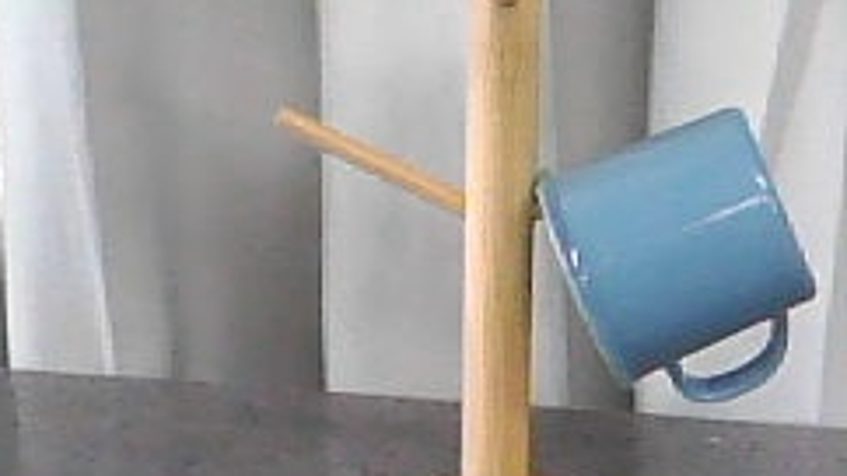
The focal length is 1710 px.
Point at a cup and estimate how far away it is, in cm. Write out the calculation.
Position in the image: (670, 232)
Edge pixels: (578, 310), (788, 223)
Size in the image = √((788 − 578)² + (310 − 223)²) = 227 px
Real size ≈ 6.7 cm
Distance from the camera = focal length × real size ÷ size in the image = 1710 × 6.7 ÷ 227 = 50.5 cm
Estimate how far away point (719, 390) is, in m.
0.543
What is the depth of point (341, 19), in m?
0.690
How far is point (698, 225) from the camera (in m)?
0.499
